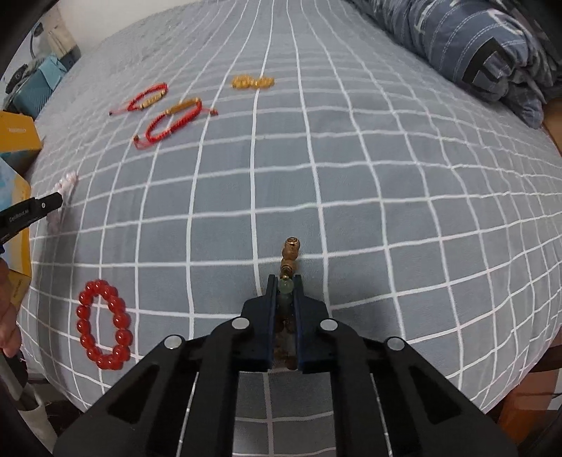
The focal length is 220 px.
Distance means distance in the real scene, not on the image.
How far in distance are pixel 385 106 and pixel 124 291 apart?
1.029 ft

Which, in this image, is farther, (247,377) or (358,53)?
(358,53)

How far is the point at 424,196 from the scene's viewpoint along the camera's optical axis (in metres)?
0.157

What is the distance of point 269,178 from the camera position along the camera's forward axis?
16.8 centimetres

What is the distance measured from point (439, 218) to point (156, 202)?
241 millimetres

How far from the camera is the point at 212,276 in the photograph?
0.140 meters

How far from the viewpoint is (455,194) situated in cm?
15.6

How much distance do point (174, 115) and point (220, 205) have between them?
0.148 metres

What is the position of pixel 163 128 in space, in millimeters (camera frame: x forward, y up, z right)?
(194, 112, -138)

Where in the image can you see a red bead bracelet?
(104,324)

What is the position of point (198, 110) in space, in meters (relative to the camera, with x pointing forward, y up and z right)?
(0.197, 0.130, -0.097)

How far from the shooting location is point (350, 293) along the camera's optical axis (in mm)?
135

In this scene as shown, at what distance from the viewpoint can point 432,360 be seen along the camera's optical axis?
10.7 centimetres

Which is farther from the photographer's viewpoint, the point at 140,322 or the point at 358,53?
the point at 358,53

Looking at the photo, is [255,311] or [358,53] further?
[358,53]

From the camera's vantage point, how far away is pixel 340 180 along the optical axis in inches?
6.50

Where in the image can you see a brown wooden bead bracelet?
(291,255)

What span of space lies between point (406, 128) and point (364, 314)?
185 millimetres

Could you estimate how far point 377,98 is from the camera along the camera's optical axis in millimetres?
203
